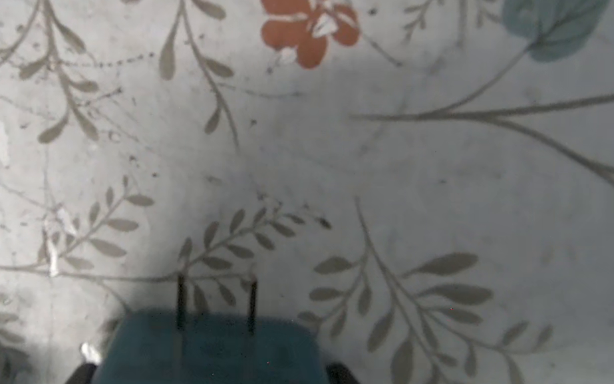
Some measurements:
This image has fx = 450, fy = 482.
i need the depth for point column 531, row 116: 9.7 cm.
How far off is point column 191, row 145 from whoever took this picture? 9.0 cm.
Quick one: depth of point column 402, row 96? 9.3 cm.
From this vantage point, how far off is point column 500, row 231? 10.2 cm.
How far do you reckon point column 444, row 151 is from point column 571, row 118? 2.4 cm.
